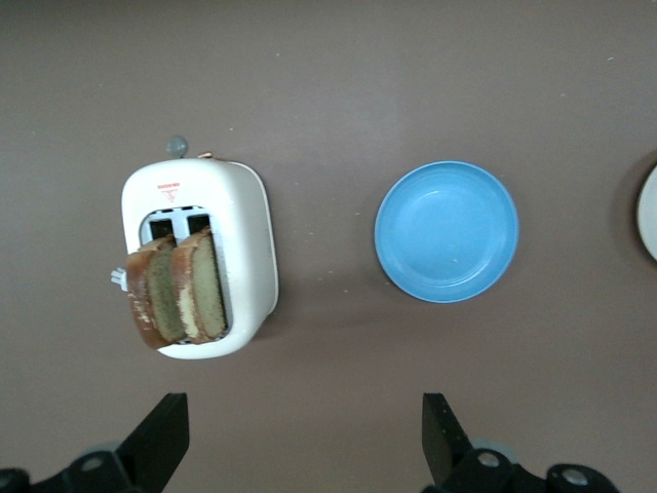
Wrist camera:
[INFO] the bread slice at (151,297) forward offset from the jaw tips along the approach axis: 21 cm
[INFO] end effector aim correction toward the bread slice at (151,297): left 16 cm, up 0 cm
